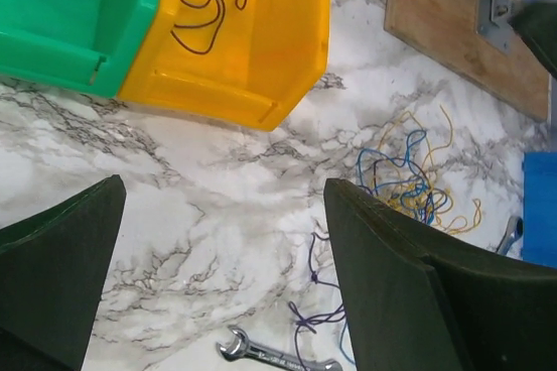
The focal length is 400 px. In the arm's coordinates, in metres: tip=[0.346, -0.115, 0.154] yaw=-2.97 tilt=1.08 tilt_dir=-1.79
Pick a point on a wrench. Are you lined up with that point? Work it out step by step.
Wrench: at (242, 348)
Spot straight below the gripper: (114, 181)
Offset right in the picture ≈ 0.104 m
Offset up in the picture ≈ -0.133 m
Picture right, in the arm's axes = (cos(yaw), sin(yaw)) = (cos(-2.97), sin(-2.97)) = (-0.985, -0.171)
Picture up, in the arm's axes = (-sin(yaw), cos(yaw)) = (0.171, -0.985)
Move = offset right × picture right + offset up × picture up = 0.104 × (-0.985, -0.171) + (-0.133) × (0.171, -0.985) = (-0.125, 0.113) m
Target = tip + move = (0.346, -0.115) + (-0.125, 0.113) = (0.221, -0.002) m
Distance to move = √((-0.125)² + 0.113²) = 0.169 m
Lined up (within 0.02 m)? 0.169 ≥ 0.02, so no
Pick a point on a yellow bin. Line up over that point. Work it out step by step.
Yellow bin: at (266, 58)
Spot straight below the gripper: (114, 181)
Offset right in the picture ≈ 0.105 m
Offset up in the picture ≈ 0.092 m
Picture right, in the arm's axes = (cos(yaw), sin(yaw)) = (cos(-2.97), sin(-2.97)) = (-0.985, -0.171)
Picture up, in the arm's axes = (-sin(yaw), cos(yaw)) = (0.171, -0.985)
Move = offset right × picture right + offset up × picture up = 0.105 × (-0.985, -0.171) + 0.092 × (0.171, -0.985) = (-0.088, -0.109) m
Target = tip + move = (0.346, -0.115) + (-0.088, -0.109) = (0.258, -0.224) m
Distance to move = √((-0.088)² + (-0.109)²) = 0.140 m
Lined up to begin with (within 0.02 m)? 0.140 ≥ 0.02, so no
